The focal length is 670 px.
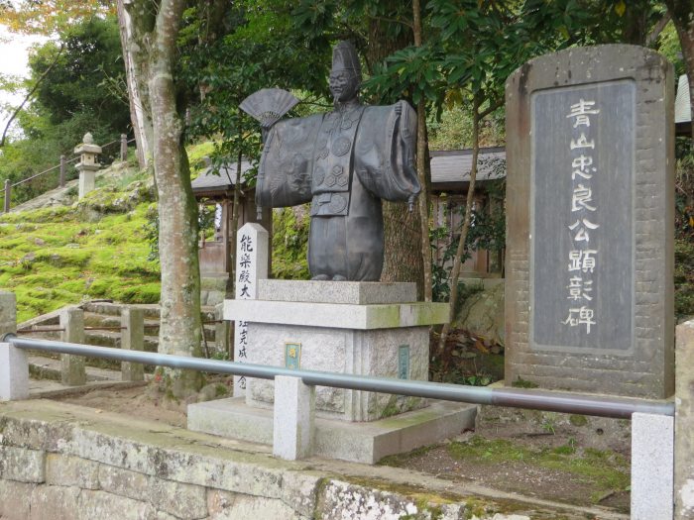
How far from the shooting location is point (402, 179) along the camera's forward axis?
4.64 metres

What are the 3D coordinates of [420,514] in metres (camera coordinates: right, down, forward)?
(0.35, 1.22, 3.20)

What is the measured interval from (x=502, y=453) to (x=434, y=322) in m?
1.07

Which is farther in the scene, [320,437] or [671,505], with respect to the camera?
[320,437]

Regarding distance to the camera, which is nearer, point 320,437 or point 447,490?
point 447,490

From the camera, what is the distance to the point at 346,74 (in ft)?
16.4

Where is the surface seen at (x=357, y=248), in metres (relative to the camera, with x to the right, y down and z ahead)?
(0.08, -0.09, 4.83)

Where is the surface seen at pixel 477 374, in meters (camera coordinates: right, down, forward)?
(1.67, 1.47, 8.59)

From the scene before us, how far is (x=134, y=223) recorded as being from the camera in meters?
20.0

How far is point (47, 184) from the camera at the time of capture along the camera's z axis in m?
27.0

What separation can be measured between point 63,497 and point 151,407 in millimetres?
2485

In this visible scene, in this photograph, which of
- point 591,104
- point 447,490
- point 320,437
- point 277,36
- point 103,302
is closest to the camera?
point 447,490

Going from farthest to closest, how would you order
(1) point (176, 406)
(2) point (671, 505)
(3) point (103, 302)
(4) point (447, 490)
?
(3) point (103, 302) > (1) point (176, 406) > (4) point (447, 490) > (2) point (671, 505)

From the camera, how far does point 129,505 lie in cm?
434

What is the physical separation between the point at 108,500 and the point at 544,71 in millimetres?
4571

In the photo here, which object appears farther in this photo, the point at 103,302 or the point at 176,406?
the point at 103,302

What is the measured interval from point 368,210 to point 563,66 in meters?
2.02

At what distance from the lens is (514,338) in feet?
17.8

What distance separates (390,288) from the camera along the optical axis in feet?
15.9

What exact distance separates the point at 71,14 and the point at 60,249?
968cm

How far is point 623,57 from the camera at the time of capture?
5.08 meters

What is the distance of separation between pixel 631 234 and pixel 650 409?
249 centimetres

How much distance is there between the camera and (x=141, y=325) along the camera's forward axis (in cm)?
930
